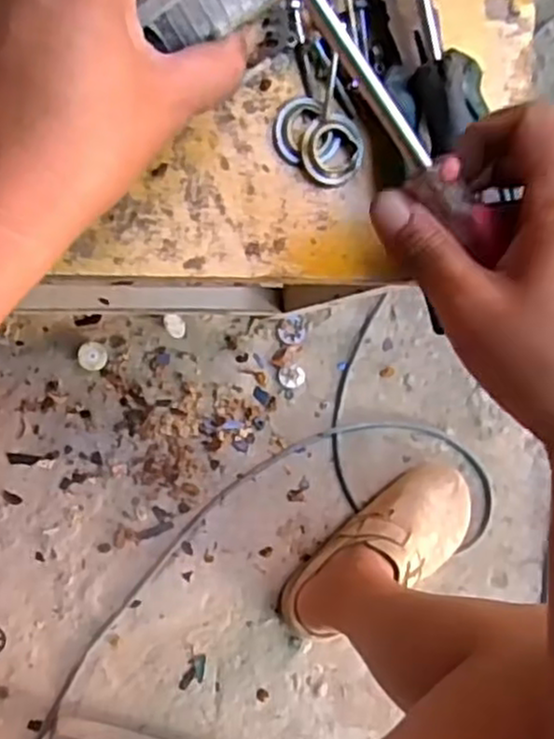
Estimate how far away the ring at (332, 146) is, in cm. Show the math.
Edges: (332, 114), (332, 188)
Actual span ≈ 3.6 cm
Span in the image = 188 - 114 = 74 px
Focal length ≈ 730 px
Depth = focal length * actual span / span in the image = 730 * 3.6 / 74 = 35.5 cm
